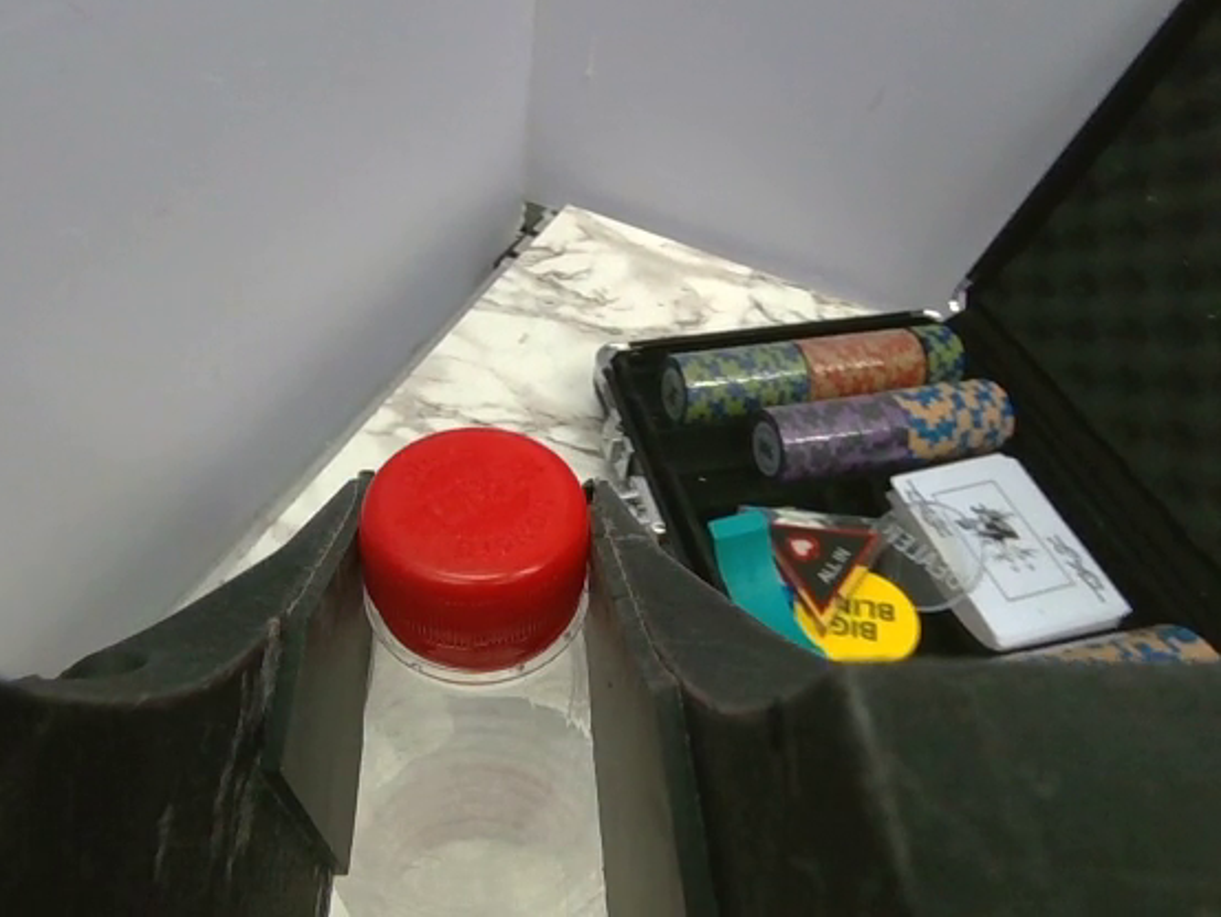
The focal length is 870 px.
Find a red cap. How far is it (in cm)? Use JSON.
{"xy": [472, 547], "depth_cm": 12.2}
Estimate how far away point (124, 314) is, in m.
0.324
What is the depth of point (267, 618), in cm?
8.9
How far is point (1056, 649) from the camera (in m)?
0.347
